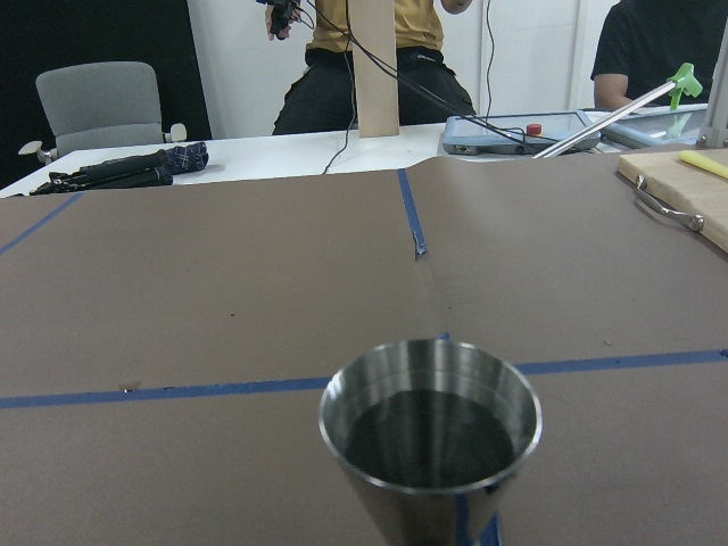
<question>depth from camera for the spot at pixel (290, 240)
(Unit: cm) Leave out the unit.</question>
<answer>49</answer>
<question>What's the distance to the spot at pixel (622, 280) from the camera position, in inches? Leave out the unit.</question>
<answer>15</answer>
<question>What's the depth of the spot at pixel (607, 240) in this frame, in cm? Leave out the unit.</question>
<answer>44</answer>
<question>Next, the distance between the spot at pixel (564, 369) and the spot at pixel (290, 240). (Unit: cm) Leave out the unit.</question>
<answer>27</answer>
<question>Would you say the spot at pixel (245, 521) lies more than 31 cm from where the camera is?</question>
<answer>No.</answer>
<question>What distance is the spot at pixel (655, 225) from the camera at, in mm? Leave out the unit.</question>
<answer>456</answer>
